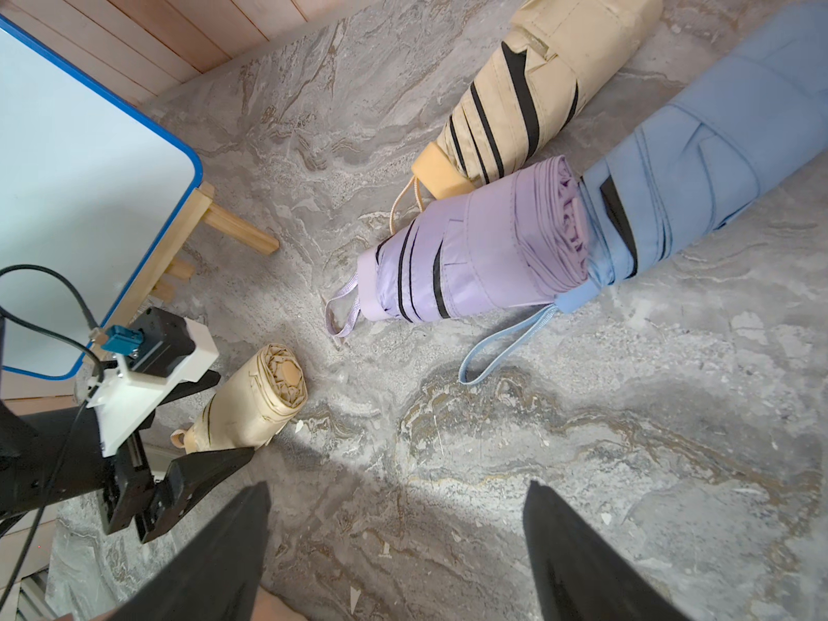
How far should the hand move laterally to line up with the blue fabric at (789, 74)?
Should be 16.5 centimetres right.
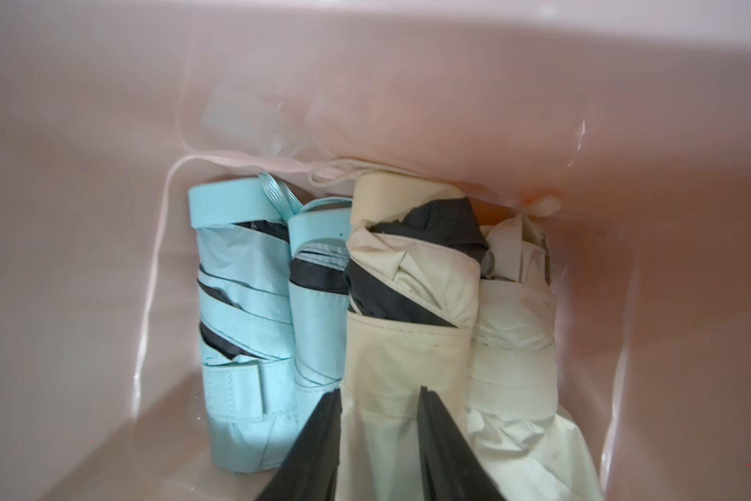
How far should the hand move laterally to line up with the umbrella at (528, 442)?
Should be 6.3 centimetres right.
